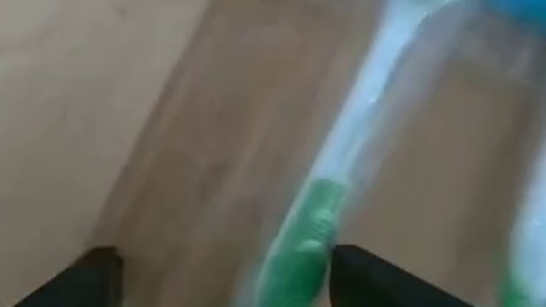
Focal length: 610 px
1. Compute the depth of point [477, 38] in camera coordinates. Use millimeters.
129 millimeters
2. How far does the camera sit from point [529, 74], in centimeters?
13.4 centimeters
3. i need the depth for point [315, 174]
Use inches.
4.5 inches
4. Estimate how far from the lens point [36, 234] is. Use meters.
0.100 meters
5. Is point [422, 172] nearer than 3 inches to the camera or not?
No
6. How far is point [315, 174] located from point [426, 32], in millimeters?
34 millimeters
